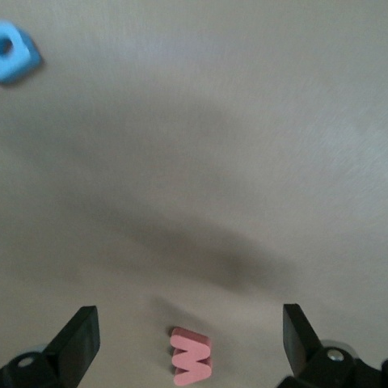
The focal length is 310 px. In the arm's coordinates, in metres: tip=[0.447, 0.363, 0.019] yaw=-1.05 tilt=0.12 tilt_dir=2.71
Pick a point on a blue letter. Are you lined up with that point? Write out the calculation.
Blue letter: at (4, 50)
Going straight down, the gripper lands at: (197, 287)
Offset right in the picture ≈ -0.102 m
Offset up in the picture ≈ 0.136 m
Picture right, in the arm's axes = (cos(yaw), sin(yaw)) = (cos(-1.05), sin(-1.05)) = (0.498, -0.867)
Picture up, in the arm's axes = (-sin(yaw), cos(yaw)) = (0.867, 0.498)
Move = offset right × picture right + offset up × picture up = -0.102 × (0.498, -0.867) + 0.136 × (0.867, 0.498) = (0.067, 0.156) m
Goal = tip + move = (0.447, 0.363) + (0.067, 0.156) = (0.514, 0.519) m
Distance to move = √(0.067² + 0.156²) = 0.170 m
Lined up (within 0.02 m)? 0.170 ≥ 0.02, so no
